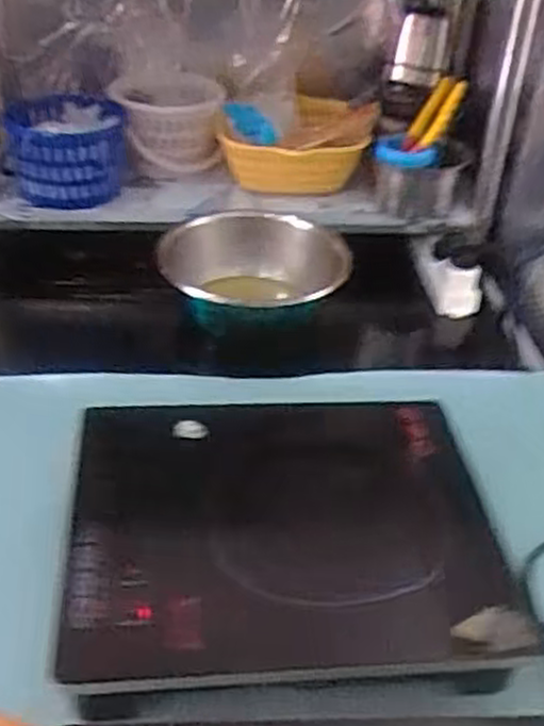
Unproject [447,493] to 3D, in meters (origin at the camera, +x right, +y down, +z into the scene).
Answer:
(0.171, 0.127, 0.807)

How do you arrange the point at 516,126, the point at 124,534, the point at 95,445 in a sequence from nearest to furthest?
1. the point at 124,534
2. the point at 95,445
3. the point at 516,126

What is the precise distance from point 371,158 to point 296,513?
2.087 feet

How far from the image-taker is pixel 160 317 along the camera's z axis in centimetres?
124.8

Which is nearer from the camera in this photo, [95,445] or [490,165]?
[95,445]

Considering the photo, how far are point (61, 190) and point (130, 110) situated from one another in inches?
7.03

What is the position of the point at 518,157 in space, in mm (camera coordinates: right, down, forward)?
(361, -301, 1206)

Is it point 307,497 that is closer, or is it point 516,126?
point 307,497

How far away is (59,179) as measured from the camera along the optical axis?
1177 mm

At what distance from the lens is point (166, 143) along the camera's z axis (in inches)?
51.00

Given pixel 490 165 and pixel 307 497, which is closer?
pixel 307 497

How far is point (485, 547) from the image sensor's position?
2.451 ft

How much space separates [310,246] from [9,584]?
0.615m

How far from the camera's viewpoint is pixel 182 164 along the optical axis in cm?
131.4

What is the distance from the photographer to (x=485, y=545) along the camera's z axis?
2.453 ft

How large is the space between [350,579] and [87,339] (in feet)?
2.283

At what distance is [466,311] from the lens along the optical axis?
47.81 inches

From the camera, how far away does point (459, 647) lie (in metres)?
0.666

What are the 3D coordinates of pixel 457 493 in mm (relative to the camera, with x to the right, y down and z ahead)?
(180, 126, 806)

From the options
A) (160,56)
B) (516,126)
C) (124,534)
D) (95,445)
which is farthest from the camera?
(160,56)

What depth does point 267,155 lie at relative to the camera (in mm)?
1220

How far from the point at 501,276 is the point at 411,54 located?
14.54 inches

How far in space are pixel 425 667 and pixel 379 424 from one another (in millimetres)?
284
